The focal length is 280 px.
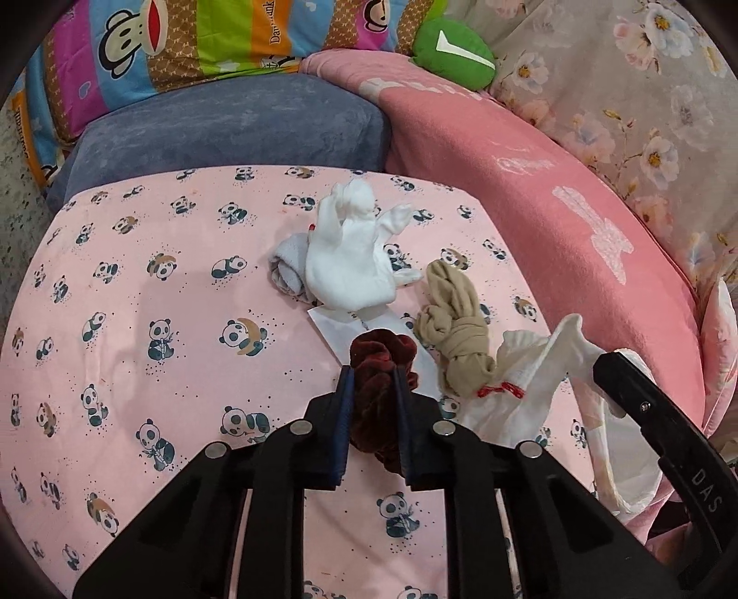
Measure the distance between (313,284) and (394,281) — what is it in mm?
72

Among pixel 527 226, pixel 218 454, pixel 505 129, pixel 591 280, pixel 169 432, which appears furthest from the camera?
pixel 505 129

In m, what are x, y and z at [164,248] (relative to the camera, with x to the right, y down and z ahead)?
(-0.205, -0.052, 0.216)

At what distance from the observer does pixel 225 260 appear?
227 millimetres

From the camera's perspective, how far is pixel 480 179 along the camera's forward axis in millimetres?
445

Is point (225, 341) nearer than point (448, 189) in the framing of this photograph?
Yes

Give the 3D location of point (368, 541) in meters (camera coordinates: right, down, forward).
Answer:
(-0.005, 0.159, 0.139)

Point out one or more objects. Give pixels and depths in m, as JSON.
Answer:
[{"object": "panda sheet", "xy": [139, 323], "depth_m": 0.173}, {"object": "dark red scrunchie", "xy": [381, 369], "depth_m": 0.124}, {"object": "beige sock", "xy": [455, 323], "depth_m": 0.214}]

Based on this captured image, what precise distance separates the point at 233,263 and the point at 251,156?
1.026 feet

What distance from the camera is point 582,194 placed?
504 millimetres

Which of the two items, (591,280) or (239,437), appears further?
(591,280)

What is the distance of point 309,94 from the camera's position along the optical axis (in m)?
0.531

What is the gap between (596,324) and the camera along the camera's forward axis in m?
0.361

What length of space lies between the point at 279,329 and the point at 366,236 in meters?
0.096

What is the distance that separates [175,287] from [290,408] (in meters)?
0.143

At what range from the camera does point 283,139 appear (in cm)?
45.3

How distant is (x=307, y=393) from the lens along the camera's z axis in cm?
18.7

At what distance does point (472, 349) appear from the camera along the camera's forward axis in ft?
0.654
